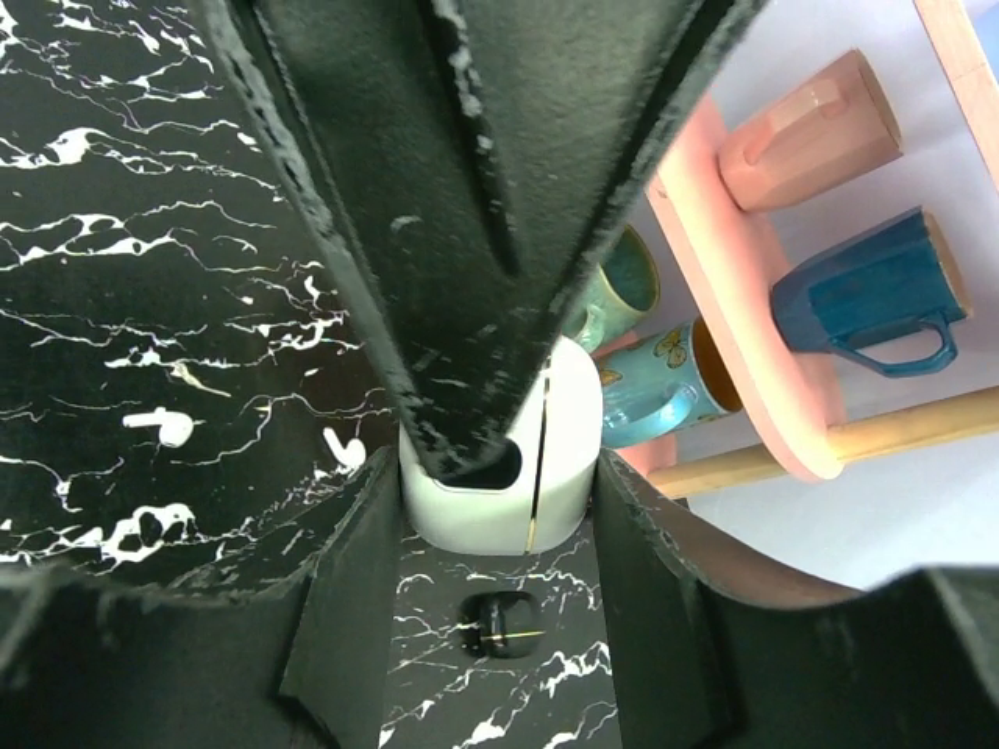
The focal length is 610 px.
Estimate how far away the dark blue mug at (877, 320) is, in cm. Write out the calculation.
Real span ≈ 10.1 cm
Edge pixels: (843, 244), (903, 376)
Span in pixels = √((903 − 843)² + (376 − 244)²) = 145 px
Distance = focal length × real span / span in pixels = 610 × 10.1 / 145 = 42.5 cm
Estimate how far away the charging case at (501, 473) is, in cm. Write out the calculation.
Real span ≈ 4.9 cm
Edge pixels: (413, 526), (601, 415)
Span in pixels = √((601 − 413)² + (526 − 415)²) = 218 px
Distance = focal length × real span / span in pixels = 610 × 4.9 / 218 = 13.7 cm
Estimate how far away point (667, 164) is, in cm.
41.3
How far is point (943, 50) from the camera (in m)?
0.297
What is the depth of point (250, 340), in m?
0.376
